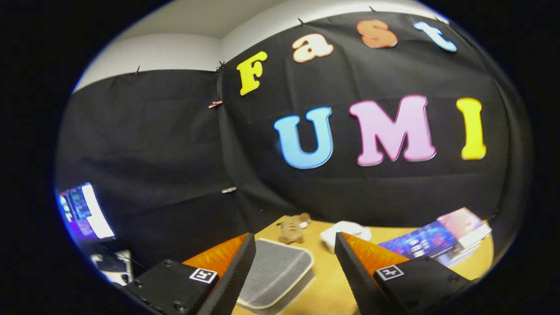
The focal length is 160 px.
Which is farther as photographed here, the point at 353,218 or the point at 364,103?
the point at 353,218

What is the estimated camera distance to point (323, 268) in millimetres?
429

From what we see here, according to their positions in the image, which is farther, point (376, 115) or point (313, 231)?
point (313, 231)

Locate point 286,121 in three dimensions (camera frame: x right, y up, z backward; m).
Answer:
(0.032, 0.230, -0.888)

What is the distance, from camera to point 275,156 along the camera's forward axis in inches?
38.70

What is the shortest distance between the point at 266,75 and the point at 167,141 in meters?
0.803

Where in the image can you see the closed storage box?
[274, 276]

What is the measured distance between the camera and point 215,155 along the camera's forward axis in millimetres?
1152

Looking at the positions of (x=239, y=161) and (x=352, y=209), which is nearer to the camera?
(x=352, y=209)

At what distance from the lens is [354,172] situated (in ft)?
2.299

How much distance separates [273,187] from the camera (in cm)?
104.9

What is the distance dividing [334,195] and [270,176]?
433mm

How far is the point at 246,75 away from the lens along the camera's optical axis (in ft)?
3.425

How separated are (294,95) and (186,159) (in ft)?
2.692

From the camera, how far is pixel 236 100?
1136 mm

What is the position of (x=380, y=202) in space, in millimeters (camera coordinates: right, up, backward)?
(462, -237, -632)

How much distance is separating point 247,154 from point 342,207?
0.740 m

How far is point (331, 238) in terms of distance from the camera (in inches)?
19.19

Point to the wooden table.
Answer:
(322, 301)
